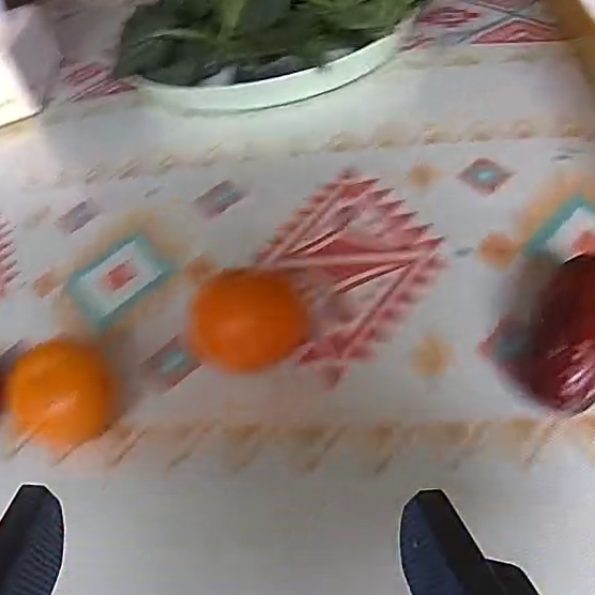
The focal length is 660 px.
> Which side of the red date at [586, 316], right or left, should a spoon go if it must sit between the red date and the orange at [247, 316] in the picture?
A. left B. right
A.
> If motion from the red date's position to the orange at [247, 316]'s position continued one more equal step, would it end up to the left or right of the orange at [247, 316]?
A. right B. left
B.
